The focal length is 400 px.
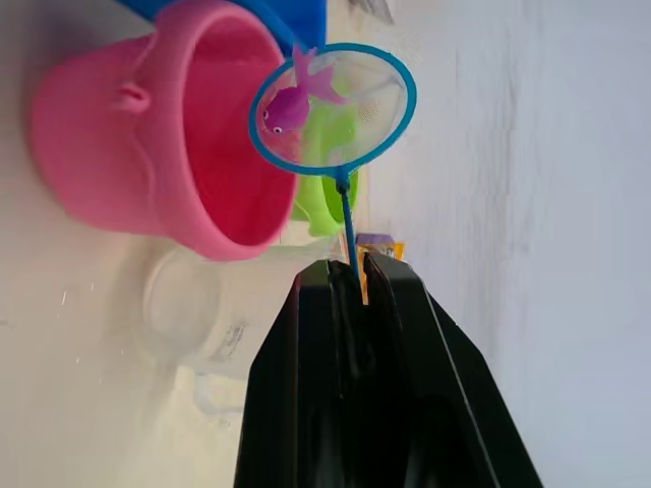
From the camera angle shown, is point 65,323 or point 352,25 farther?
point 352,25

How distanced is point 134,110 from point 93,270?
0.104m

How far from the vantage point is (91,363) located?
218mm

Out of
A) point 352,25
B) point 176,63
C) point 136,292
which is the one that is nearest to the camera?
point 176,63

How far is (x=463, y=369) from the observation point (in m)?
0.061

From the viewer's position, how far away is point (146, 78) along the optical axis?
0.152 m

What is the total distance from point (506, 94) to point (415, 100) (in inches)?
24.28

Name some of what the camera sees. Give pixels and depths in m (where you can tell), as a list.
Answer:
- net (333,106)
- pink fish (290,101): 0.177 m

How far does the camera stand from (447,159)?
2.436 feet

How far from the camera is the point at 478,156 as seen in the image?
2.380 feet

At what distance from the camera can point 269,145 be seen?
0.169 m

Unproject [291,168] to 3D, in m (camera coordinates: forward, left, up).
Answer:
(0.165, 0.014, 0.030)

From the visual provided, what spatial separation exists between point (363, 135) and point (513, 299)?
693 millimetres

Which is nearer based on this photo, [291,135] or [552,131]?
[291,135]

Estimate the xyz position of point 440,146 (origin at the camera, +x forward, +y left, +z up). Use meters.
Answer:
(0.741, -0.213, 0.174)

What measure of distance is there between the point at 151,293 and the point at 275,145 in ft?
0.467

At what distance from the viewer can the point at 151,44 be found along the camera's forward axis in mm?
155

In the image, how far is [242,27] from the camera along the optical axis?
191mm
